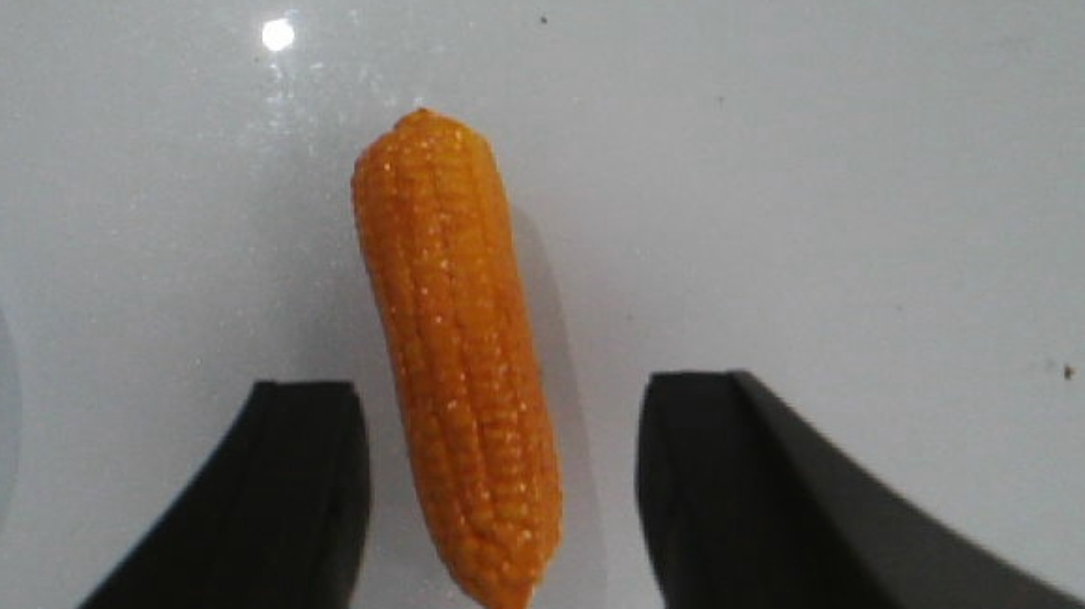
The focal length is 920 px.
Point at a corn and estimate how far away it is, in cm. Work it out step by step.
Position in the image: (460, 351)
Edge pixels: (397, 381), (535, 350)
Size in pixels = √((535 − 397)² + (381 − 350)²) = 141 px
True size ≈ 3.9 cm
Depth = focal length × true size / size in pixels = 920 × 3.9 / 141 = 25.4 cm
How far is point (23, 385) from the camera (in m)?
0.294
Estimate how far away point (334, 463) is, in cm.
9.6
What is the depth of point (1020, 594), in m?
0.071
